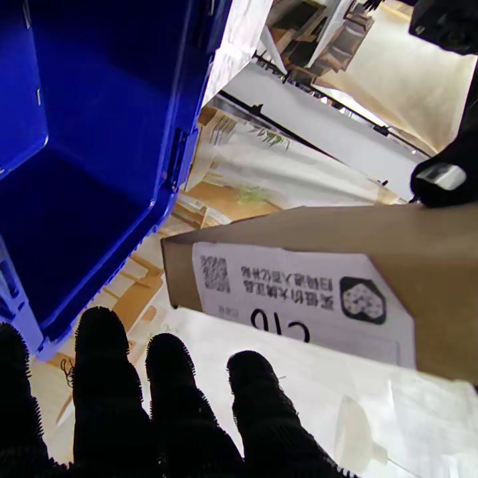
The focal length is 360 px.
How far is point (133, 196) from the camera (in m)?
0.37
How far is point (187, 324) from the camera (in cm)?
70.3
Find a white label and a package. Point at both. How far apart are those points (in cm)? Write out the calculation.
White label: pixel (315, 297), depth: about 11.4 cm
Package: pixel (409, 286), depth: about 9.3 cm
Difference across the image: about 1.9 cm
Depth difference = 11.4 - 9.3 = 2.1 cm
Straight-line distance = sqrt(difference across the image^2 + depth difference^2) = sqrt(1.9^2 + 2.1^2) = 2.8 cm
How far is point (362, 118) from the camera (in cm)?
224.5
